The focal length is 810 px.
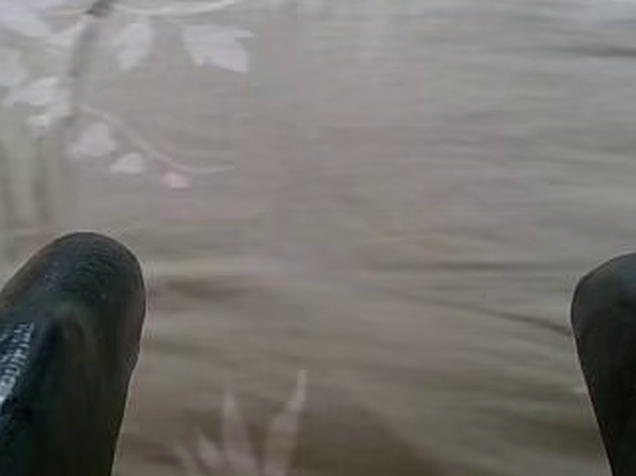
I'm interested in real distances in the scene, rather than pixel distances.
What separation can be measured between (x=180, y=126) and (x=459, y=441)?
0.603 feet

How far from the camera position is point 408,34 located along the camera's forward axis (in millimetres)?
393

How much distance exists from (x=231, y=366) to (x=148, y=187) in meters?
0.093

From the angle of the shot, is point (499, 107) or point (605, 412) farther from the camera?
point (499, 107)

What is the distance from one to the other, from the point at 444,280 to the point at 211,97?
0.465 feet

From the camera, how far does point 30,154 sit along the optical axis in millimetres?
348

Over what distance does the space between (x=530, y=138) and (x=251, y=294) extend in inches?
5.60

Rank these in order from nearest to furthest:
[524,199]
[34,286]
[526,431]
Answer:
[34,286] < [526,431] < [524,199]

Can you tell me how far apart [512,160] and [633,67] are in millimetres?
86

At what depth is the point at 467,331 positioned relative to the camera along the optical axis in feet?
0.970

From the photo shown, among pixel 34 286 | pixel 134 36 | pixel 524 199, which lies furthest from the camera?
pixel 134 36

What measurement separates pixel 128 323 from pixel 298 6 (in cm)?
33.5

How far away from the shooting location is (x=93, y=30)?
1.304ft

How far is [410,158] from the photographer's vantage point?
34.5 cm

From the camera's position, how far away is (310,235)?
1.057 ft

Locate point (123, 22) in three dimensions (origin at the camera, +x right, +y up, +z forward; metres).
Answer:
(-0.100, 0.110, 0.401)

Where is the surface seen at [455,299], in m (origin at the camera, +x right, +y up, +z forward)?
(0.052, -0.023, 0.303)

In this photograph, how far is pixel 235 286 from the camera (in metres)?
0.308

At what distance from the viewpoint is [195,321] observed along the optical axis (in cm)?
30.0

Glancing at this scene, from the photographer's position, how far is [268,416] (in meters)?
0.283

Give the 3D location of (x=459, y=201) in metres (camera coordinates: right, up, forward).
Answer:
(0.058, 0.015, 0.330)

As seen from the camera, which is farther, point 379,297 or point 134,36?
point 134,36

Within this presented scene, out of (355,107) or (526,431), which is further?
(355,107)
